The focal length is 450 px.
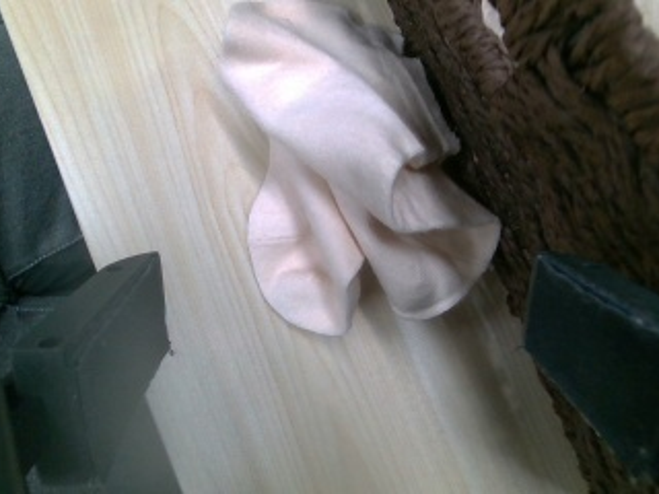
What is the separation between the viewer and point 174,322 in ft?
0.609

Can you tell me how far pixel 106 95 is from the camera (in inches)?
7.62

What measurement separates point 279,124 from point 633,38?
0.350 feet

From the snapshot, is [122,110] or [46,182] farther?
[46,182]

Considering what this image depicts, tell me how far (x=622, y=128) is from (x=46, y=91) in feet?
0.715

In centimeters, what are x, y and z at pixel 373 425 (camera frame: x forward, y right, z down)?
(18.1, 1.8, 7.2)

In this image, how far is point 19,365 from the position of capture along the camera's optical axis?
6.1cm

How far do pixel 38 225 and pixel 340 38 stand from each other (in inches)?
10.25

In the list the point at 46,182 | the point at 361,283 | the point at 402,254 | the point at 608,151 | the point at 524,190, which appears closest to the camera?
the point at 608,151

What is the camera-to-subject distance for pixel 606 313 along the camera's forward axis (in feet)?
0.244

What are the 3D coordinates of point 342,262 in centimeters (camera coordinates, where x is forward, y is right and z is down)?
(18.0, 0.5, 0.6)

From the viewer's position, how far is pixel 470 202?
16.8cm

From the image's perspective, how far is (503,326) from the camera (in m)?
0.183

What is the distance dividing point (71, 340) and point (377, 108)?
0.390 ft

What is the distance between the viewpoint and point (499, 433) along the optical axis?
0.590 ft

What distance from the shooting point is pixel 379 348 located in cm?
18.4

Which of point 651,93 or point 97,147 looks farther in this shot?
point 97,147
